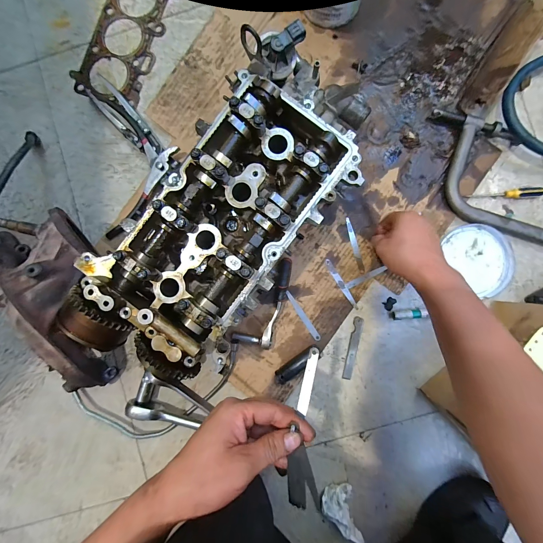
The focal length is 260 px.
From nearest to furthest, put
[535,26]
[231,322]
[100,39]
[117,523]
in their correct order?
1. [117,523]
2. [231,322]
3. [535,26]
4. [100,39]

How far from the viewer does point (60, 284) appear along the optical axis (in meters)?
0.358

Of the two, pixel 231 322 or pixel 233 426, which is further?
pixel 231 322

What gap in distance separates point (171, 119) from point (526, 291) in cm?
67.3

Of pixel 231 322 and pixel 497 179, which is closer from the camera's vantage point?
pixel 231 322

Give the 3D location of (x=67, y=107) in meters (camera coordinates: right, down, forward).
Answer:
(-0.381, -0.306, 0.488)

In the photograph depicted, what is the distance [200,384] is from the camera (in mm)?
446

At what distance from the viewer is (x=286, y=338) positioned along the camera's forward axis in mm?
441

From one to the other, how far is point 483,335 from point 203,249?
308 mm

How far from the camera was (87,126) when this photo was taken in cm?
48.5

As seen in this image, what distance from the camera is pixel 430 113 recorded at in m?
0.445

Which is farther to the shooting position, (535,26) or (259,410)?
(535,26)

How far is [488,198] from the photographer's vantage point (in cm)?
43.9

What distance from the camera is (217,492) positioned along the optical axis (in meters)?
0.207

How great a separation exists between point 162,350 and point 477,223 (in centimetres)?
50.4

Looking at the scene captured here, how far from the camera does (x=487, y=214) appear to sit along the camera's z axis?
0.416m

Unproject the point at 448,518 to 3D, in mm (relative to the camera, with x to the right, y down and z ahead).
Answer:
(254, 354, 374)

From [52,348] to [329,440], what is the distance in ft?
1.452

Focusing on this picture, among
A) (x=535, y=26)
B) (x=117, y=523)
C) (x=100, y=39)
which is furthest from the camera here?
(x=100, y=39)

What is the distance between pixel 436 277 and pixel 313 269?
7.40 inches

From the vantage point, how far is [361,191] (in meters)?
0.445

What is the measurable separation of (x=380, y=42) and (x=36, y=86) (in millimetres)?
636

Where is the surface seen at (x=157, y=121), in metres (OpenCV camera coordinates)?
(-0.198, -0.261, 0.454)
